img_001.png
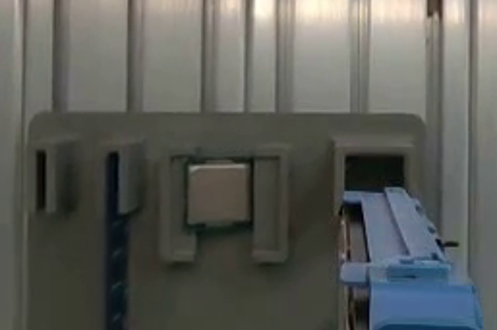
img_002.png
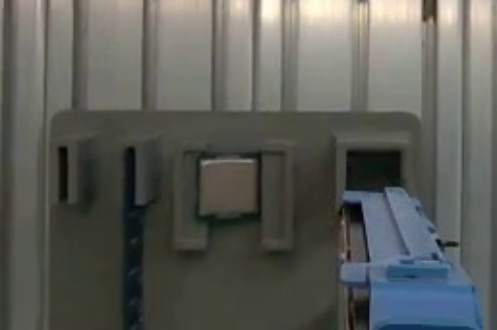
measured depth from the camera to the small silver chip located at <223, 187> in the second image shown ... 418 millimetres.
